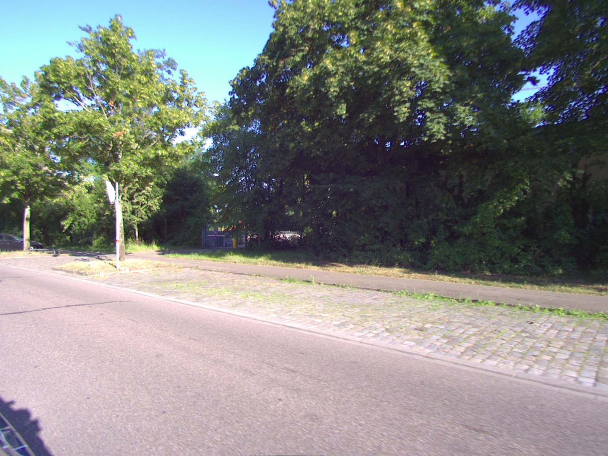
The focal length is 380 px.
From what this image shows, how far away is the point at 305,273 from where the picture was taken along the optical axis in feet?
46.0

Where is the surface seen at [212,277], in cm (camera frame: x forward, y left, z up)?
(1336, 327, -170)

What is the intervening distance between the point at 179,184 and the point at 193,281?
68.7 ft

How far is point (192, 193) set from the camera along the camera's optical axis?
33.5m

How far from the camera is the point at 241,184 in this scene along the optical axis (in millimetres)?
22036

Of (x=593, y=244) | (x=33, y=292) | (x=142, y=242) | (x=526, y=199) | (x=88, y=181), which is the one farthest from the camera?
(x=88, y=181)

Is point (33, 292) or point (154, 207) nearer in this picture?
point (33, 292)

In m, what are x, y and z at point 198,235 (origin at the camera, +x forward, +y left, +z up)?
(31.29, 8.84, -0.57)

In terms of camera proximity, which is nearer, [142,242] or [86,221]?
[142,242]

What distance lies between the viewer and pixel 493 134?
34.5 ft

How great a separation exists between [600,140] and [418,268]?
21.0ft

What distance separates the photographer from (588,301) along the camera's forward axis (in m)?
8.69

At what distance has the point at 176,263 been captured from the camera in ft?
60.8

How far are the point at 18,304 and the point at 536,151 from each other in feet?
48.4

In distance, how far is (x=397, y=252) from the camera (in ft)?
48.5

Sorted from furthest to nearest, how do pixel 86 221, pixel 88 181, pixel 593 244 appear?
pixel 88 181 → pixel 86 221 → pixel 593 244

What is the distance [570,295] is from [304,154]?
32.4 ft

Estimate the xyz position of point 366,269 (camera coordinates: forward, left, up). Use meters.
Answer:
(14.50, -2.37, -1.55)

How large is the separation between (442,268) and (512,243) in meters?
2.36

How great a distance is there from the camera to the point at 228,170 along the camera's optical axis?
23.4 metres

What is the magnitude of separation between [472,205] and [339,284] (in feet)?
25.0

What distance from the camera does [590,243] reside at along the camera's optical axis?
1260cm

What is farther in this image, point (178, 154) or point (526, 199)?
point (178, 154)
